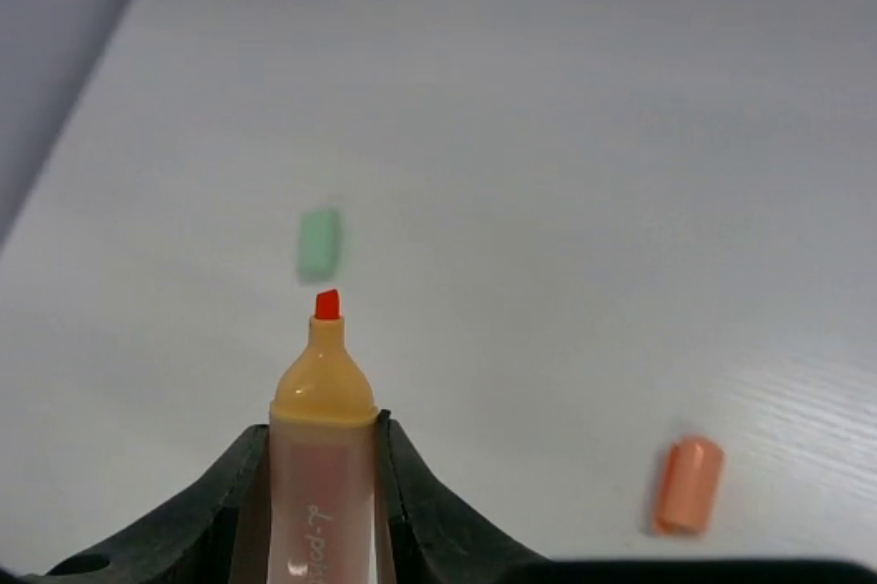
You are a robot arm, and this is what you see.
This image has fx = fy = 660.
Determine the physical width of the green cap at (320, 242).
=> 27 mm
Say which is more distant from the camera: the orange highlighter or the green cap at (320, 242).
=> the green cap
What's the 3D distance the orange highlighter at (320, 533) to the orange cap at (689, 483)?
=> 203 mm
